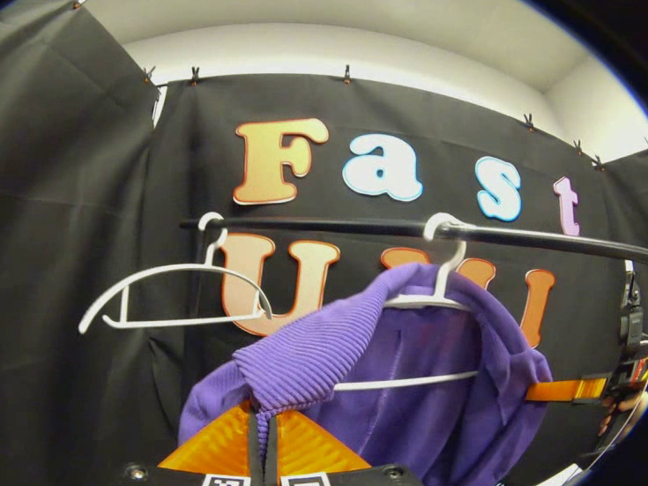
Could you estimate how far the point at (149, 379) is from the camera? No need to be exact.
Roughly 25 inches
Please report the distance between the lens and the point at (401, 275). No need to be exact.
Roughly 9 inches
Say how far the point at (249, 451) is from the point at (168, 243). No need to be exact.
Roughly 31 inches
Out of the point at (168, 243) and the point at (104, 370), which is closer in?
The point at (104, 370)
Assess if the point at (471, 172) is at a larger distance from the camera than the point at (249, 451). True or false?
True
The point at (435, 257) — depth? No need to be exact.
Roughly 27 inches
